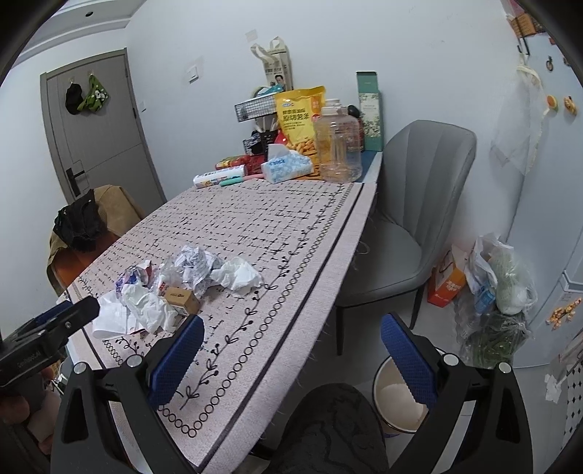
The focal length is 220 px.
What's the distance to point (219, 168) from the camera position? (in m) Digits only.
0.761
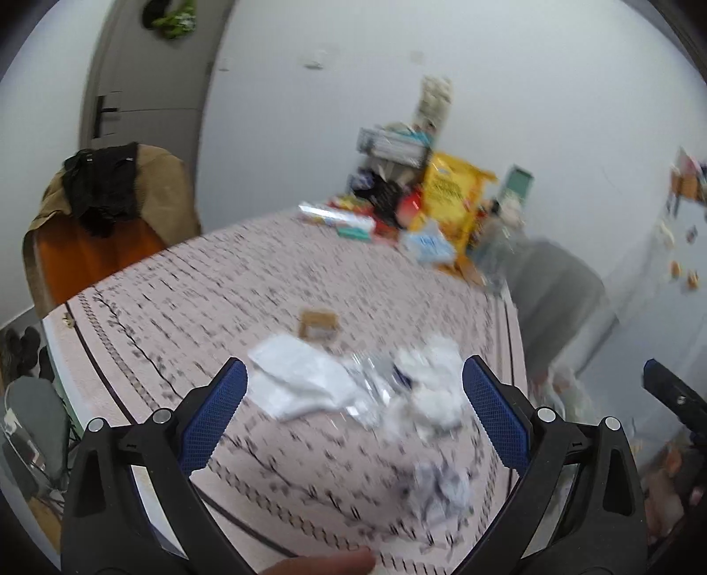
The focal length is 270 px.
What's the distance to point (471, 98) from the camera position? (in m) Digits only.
0.816
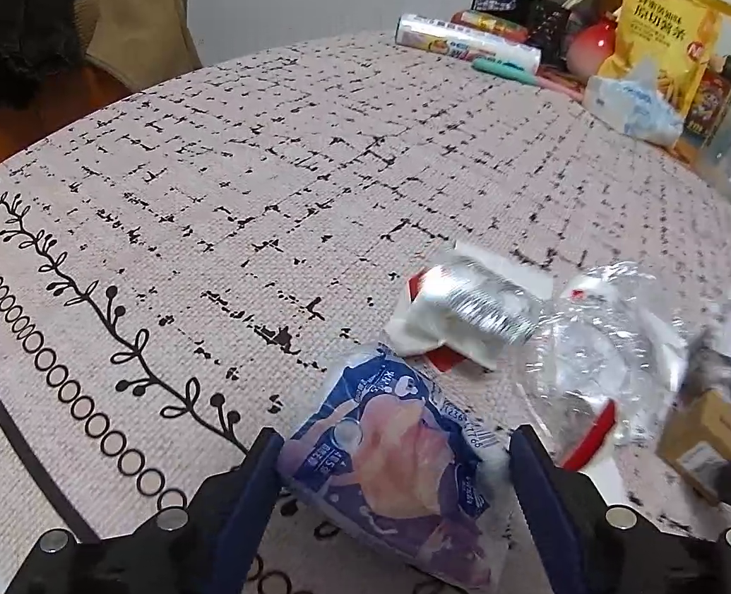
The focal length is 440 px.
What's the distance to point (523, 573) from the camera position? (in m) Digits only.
0.119
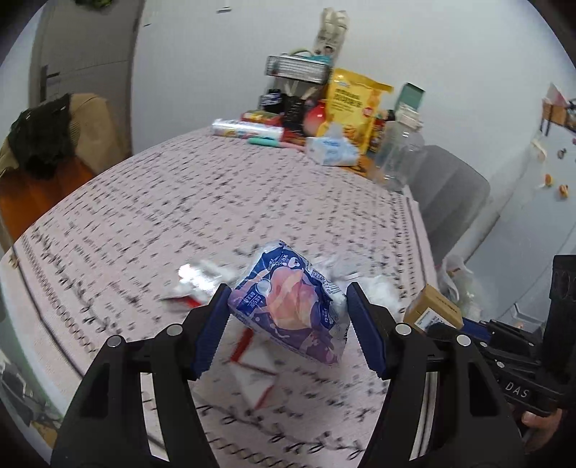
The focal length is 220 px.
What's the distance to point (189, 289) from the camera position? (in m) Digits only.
0.204
